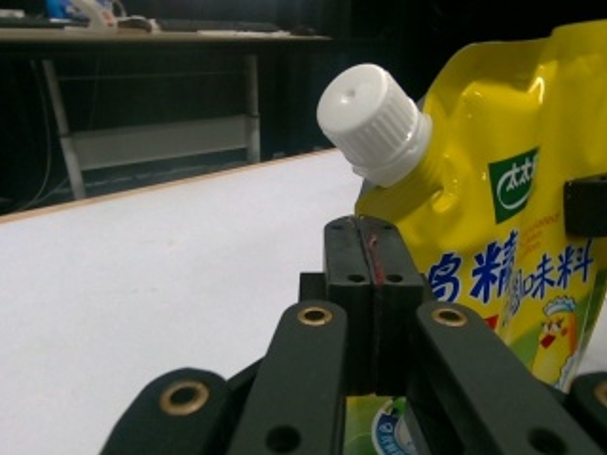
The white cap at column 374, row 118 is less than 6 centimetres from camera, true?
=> No
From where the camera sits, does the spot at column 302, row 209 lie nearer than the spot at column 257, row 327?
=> No
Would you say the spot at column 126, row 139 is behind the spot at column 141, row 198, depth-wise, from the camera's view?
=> Yes
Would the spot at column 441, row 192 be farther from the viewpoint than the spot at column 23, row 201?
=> No
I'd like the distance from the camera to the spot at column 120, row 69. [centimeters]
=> 153.8 centimetres
